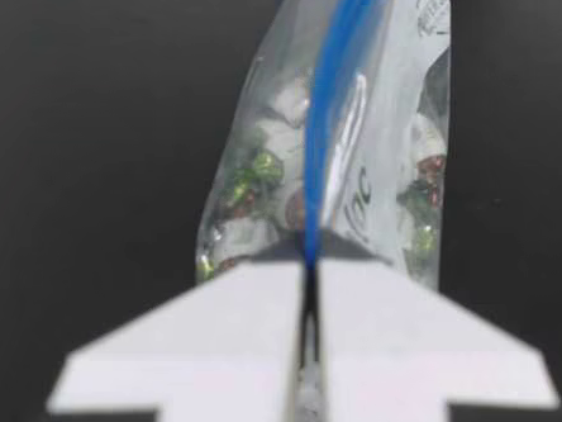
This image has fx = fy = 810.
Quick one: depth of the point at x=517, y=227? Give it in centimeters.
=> Roughly 34.3 centimeters from the viewpoint.
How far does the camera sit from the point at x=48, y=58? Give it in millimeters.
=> 383 millimeters or so.
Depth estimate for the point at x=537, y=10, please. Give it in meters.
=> 0.425 meters.
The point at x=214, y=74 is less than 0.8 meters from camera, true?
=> yes
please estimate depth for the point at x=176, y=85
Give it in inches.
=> Estimated at 14.8 inches.
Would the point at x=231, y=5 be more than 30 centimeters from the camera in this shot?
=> yes
